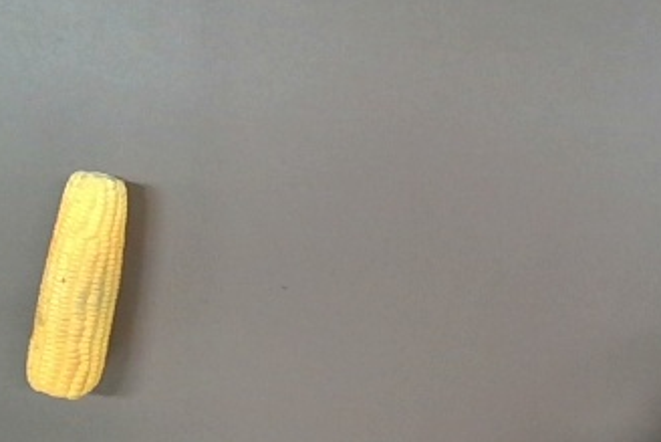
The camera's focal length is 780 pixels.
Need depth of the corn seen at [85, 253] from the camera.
Its depth is about 0.502 metres.
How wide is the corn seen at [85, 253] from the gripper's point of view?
0.046 metres, roughly.
